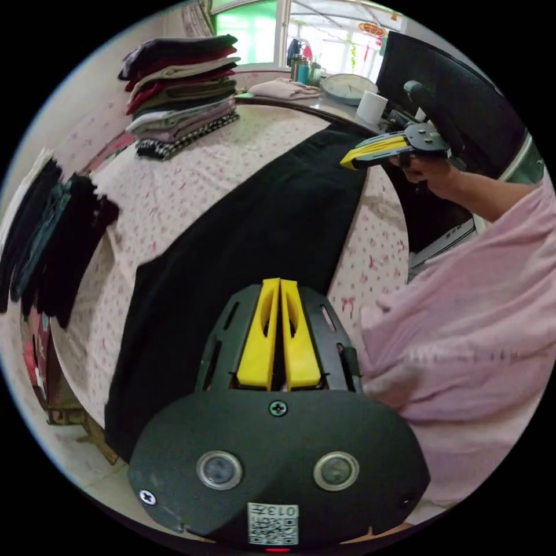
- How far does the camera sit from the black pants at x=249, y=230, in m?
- It's about 0.311 meters away.
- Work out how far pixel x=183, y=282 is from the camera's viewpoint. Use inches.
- 10.6 inches, roughly.
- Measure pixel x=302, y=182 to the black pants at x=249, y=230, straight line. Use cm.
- 19.4 centimeters or so.
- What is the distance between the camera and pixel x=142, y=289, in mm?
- Looks like 254 millimeters.
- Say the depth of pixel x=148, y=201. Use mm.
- It's roughly 373 millimeters from the lens.
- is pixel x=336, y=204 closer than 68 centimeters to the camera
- yes
